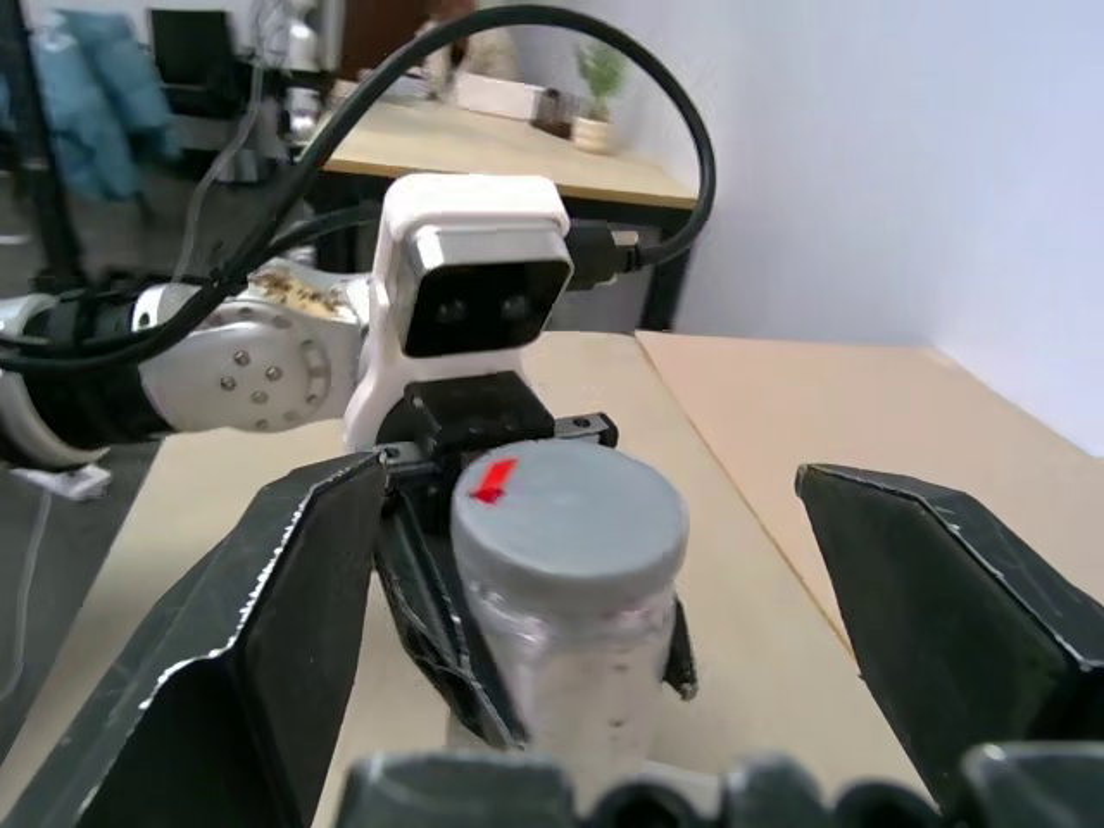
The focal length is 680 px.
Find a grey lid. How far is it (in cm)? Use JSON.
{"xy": [583, 530], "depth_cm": 13.5}
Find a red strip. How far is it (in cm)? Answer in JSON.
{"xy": [492, 487], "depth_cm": 14.5}
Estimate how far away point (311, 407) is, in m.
0.27
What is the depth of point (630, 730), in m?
0.15
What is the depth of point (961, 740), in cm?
7.0
